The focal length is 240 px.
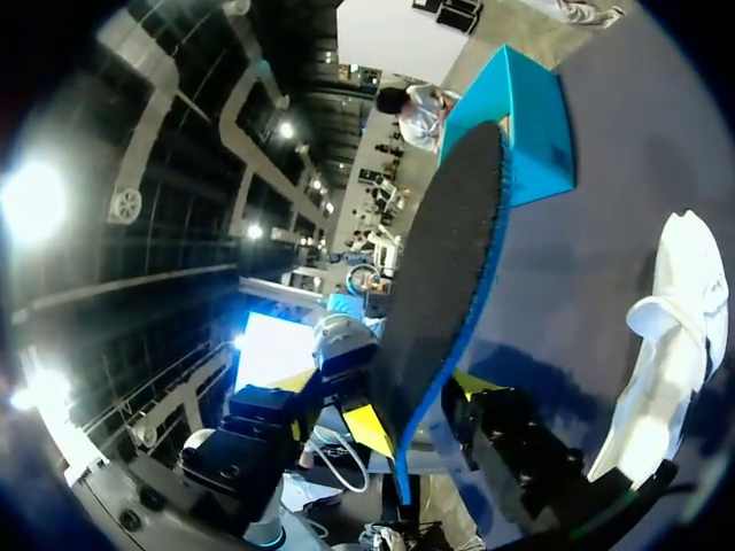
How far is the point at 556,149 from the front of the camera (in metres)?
0.27

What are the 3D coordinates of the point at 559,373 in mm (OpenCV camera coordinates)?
(256, 132, 263)

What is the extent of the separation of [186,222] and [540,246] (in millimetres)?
5916

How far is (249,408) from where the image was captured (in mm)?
70

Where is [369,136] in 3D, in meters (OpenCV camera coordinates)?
(-0.452, -4.727, 6.778)

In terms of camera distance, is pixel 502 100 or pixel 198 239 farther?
pixel 198 239

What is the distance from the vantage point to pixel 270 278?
6.92 metres

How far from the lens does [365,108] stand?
629.8 centimetres

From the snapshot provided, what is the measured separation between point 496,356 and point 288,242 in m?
7.71

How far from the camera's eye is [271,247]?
7.08 m

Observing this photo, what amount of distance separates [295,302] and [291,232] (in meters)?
2.54

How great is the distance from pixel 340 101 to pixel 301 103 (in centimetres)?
142.0

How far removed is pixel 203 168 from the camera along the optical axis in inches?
151.69

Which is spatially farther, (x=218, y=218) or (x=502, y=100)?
(x=218, y=218)

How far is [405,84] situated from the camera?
4768 millimetres

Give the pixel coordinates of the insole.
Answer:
(442,287)

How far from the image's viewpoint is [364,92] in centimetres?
577.7

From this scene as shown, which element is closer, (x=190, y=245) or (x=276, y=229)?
(x=190, y=245)
